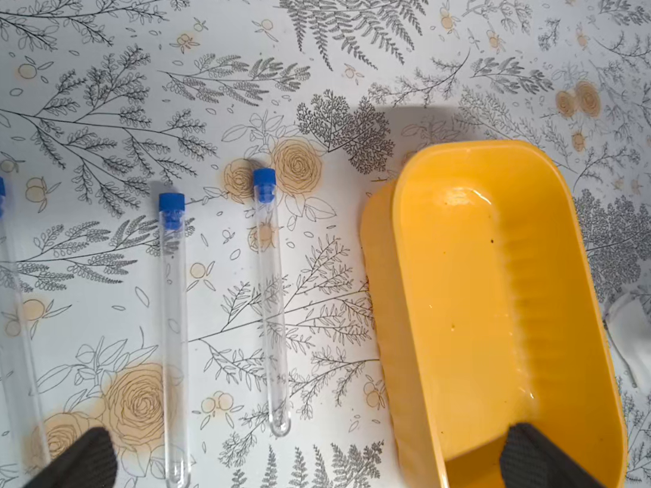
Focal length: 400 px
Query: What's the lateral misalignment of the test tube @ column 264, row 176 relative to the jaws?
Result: 0.026 meters left
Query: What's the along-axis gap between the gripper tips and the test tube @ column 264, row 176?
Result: about 0.188 meters
